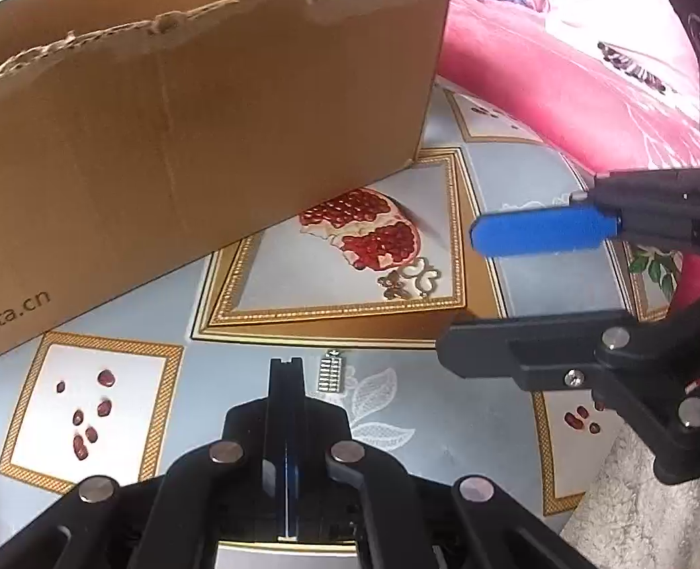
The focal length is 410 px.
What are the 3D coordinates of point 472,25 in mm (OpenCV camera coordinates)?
(132, -252, 339)

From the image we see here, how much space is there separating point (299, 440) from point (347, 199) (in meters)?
0.150

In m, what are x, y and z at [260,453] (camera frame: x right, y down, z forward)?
(-0.018, 0.037, 0.082)

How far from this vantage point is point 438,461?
0.447 feet

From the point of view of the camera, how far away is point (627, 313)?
8.6 cm

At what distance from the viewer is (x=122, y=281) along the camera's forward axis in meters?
0.155

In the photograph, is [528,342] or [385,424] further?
[385,424]

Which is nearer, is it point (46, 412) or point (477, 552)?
point (477, 552)

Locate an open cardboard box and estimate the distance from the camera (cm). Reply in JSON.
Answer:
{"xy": [122, 146], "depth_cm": 11.4}

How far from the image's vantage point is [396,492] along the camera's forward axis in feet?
0.228

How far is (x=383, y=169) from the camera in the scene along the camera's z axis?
22.0cm

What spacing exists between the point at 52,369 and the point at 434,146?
9.51 inches

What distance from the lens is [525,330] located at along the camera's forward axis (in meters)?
0.100

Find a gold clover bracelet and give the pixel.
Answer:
(411, 280)

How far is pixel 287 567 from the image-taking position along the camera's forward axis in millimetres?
108

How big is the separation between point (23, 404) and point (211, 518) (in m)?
0.121

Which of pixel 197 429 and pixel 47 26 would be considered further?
pixel 47 26

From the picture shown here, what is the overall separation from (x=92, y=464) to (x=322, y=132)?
163 mm

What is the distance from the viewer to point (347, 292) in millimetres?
177
